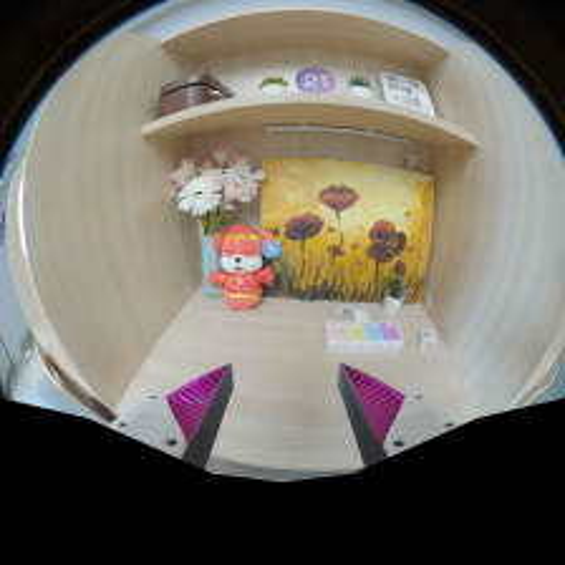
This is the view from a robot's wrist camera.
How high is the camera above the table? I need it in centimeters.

37.2

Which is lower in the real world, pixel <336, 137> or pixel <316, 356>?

pixel <316, 356>

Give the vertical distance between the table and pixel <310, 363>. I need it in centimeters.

0.0

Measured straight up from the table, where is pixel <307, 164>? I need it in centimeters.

38.2

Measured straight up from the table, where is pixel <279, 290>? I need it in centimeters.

3.1

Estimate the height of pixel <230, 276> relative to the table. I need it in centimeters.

10.1

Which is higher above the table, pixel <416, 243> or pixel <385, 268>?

pixel <416, 243>

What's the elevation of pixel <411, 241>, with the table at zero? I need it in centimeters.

19.5

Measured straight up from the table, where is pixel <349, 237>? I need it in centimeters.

19.2

